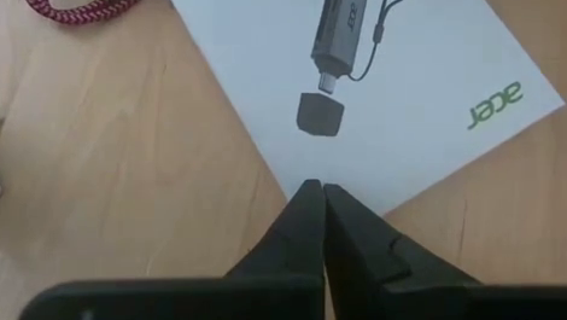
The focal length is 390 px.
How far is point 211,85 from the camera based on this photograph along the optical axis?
13.2 centimetres

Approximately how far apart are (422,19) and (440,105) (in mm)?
29

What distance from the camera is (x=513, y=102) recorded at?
0.121 m

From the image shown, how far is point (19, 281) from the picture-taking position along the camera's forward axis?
12.3 centimetres

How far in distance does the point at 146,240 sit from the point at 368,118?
7.8cm

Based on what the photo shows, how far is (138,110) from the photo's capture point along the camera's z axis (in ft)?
0.434

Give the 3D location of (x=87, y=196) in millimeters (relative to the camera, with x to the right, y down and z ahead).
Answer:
(-63, 12, 127)

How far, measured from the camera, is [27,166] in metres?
0.131

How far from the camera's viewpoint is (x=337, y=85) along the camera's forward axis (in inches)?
4.81

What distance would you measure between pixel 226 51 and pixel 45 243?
0.274 ft

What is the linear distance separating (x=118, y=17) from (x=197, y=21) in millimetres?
33

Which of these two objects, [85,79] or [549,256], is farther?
[85,79]

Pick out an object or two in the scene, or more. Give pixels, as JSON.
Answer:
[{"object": "white box", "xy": [308, 175]}]

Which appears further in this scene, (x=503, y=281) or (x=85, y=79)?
(x=85, y=79)

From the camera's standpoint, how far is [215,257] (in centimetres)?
12.0

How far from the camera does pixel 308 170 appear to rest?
0.393 ft

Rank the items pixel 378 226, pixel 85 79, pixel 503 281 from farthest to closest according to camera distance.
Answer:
pixel 85 79 → pixel 503 281 → pixel 378 226

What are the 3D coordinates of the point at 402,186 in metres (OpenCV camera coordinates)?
(0.036, 0.008, 0.118)
